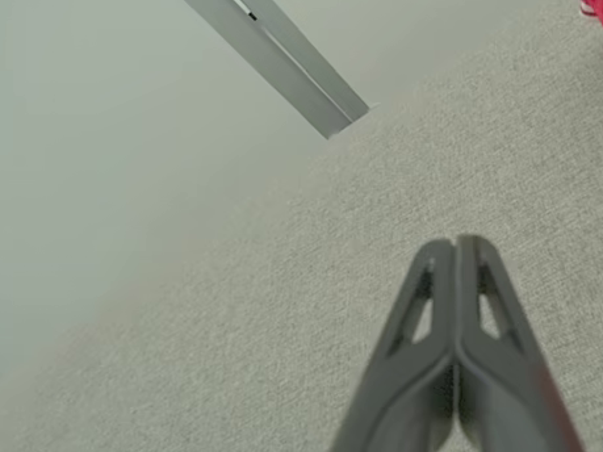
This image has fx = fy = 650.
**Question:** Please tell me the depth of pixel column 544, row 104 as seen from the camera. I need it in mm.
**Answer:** about 299 millimeters

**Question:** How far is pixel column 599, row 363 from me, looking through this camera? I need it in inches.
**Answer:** about 7.6 inches

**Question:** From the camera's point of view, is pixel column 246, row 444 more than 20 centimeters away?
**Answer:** yes

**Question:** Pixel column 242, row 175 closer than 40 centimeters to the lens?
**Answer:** no

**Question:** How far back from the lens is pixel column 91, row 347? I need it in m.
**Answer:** about 0.541 meters

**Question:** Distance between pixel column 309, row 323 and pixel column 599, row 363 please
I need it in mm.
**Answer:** about 160 millimeters

